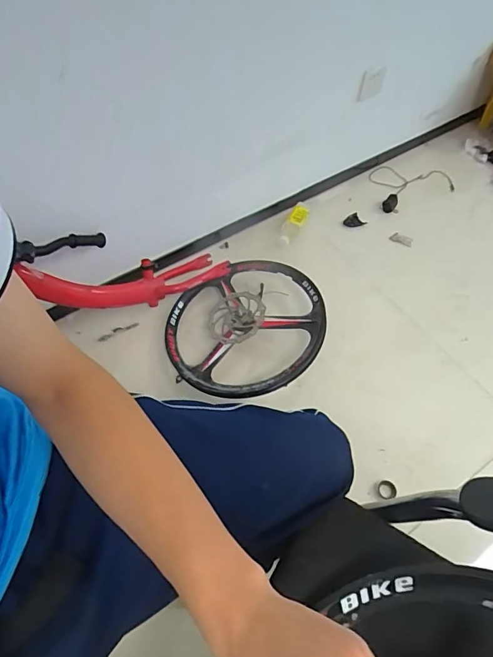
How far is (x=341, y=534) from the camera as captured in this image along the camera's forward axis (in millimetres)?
507

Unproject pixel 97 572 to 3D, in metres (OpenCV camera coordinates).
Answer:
(-0.146, 0.239, 0.420)

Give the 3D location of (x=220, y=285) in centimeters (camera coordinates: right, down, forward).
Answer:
(-7.2, -11.9, 119.4)

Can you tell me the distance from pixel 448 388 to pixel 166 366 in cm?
74.2

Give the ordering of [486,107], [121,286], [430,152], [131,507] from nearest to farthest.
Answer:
1. [131,507]
2. [121,286]
3. [430,152]
4. [486,107]

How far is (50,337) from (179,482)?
0.496ft

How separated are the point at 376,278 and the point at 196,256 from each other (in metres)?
0.554

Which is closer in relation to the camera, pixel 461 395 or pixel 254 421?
pixel 254 421

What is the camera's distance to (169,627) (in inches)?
31.15

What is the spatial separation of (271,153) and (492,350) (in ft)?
2.668

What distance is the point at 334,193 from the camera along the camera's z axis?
4.790 feet

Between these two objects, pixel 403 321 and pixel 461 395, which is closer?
pixel 461 395

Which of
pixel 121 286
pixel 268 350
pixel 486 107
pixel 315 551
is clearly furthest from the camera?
pixel 486 107

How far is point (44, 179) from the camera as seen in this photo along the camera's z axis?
35.57 inches

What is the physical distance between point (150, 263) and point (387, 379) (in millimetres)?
680

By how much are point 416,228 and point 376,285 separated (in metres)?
0.291

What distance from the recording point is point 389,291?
1.308 meters

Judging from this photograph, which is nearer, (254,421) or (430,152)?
(254,421)

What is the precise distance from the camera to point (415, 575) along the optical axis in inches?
16.64

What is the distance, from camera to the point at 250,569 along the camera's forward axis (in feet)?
0.957

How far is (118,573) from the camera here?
1.395 feet

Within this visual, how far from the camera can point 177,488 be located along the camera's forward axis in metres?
0.320

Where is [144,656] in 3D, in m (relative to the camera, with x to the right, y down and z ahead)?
(-0.183, 0.589, 0.770)
